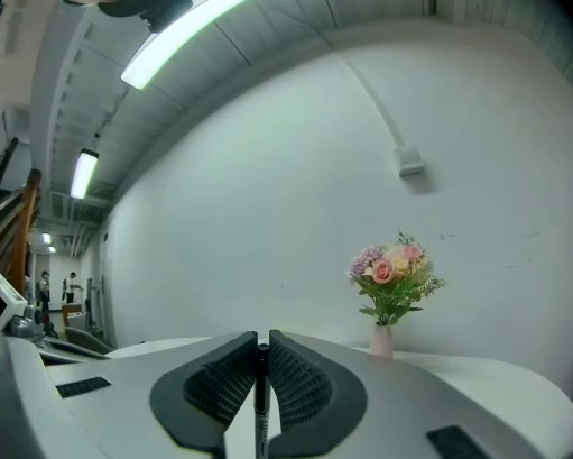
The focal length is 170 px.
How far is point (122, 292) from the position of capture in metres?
1.32

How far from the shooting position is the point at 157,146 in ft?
4.90

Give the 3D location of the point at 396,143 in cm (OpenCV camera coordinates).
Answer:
(42.5, -33.3, 57.8)

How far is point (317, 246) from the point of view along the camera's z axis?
62.4 cm

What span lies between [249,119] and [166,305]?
1.34 meters

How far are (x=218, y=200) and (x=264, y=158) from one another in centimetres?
33.3

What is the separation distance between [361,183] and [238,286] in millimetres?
667

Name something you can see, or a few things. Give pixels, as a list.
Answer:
- thin black marker [262, 407]

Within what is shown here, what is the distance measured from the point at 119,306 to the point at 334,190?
2526mm

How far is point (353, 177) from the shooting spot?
0.62 m

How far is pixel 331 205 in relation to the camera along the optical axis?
2.086ft

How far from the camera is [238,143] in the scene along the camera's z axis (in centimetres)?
90.9

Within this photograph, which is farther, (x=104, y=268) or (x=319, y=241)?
(x=104, y=268)

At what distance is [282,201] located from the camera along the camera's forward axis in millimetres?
721

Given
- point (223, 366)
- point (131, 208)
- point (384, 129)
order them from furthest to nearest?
point (131, 208) → point (384, 129) → point (223, 366)

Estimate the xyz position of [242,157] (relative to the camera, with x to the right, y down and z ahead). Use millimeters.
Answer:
(-228, -393, 870)

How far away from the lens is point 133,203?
1.49m

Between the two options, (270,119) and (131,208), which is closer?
(270,119)
